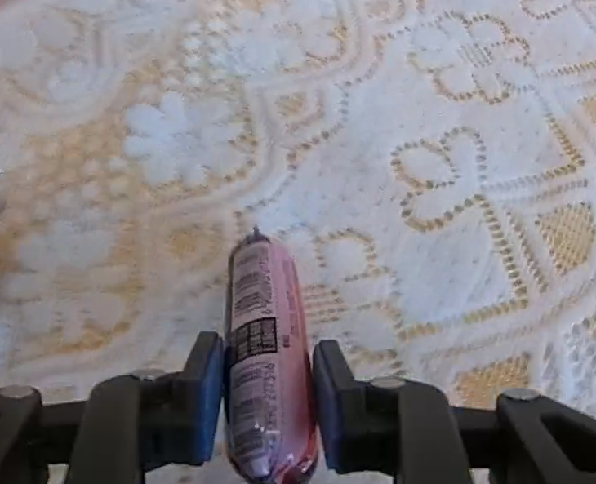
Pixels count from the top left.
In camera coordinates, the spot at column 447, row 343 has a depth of 19.3 cm.
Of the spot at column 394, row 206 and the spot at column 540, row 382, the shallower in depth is the spot at column 540, row 382.
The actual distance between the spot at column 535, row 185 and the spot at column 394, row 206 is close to 5.6 cm.
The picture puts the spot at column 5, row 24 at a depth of 29.5 cm.
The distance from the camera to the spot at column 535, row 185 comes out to 22.0 cm.
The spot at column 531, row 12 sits 27.0 cm from the camera.
